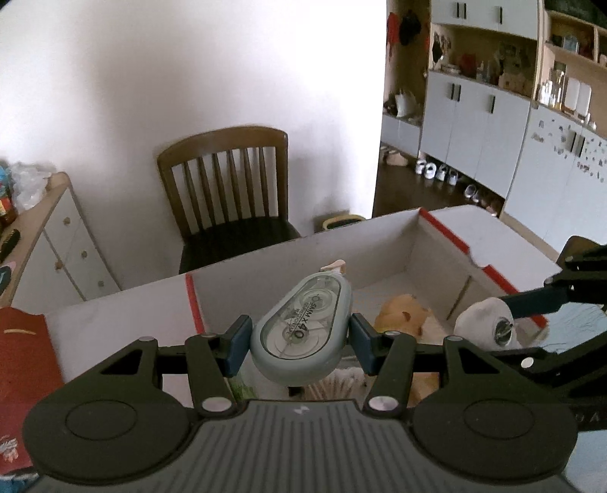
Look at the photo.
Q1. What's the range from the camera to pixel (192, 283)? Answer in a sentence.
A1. The depth is 24.3 centimetres.

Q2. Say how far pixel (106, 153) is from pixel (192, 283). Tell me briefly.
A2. About 83.0 centimetres.

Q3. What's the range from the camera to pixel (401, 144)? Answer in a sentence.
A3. Its depth is about 256.6 centimetres.

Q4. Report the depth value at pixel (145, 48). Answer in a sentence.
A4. Pixel (145, 48) sits about 61.0 centimetres away.

